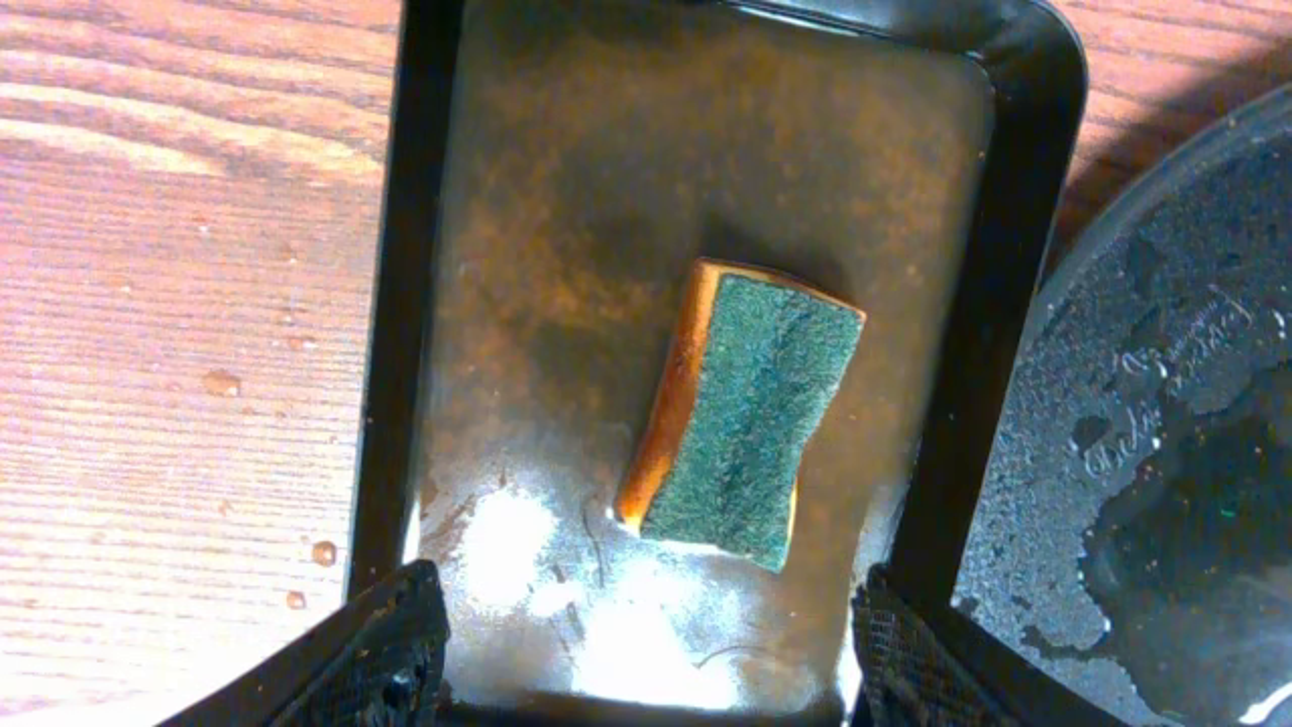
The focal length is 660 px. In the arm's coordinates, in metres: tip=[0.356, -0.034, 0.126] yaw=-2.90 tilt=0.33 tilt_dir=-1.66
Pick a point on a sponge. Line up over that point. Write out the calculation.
Sponge: at (764, 336)
Spot straight below the gripper: (607, 407)
Gap right in the image ≈ 0.045 m
Gap up in the image ≈ 0.027 m
Image right, in the arm's axes = (cos(yaw), sin(yaw)) = (cos(-2.90), sin(-2.90)) = (-0.971, -0.239)
Image up, in the arm's axes = (-sin(yaw), cos(yaw)) = (0.239, -0.971)
Move = gap right · image right + gap up · image up = 0.045 · (-0.971, -0.239) + 0.027 · (0.239, -0.971) = (-0.037, -0.037) m
Goal = tip + move = (0.356, -0.034) + (-0.037, -0.037) = (0.319, -0.071) m
Distance to move = √((-0.037)² + (-0.037)²) = 0.052 m
Lined up to begin with (within 0.02 m)? 0.052 ≥ 0.02, so no
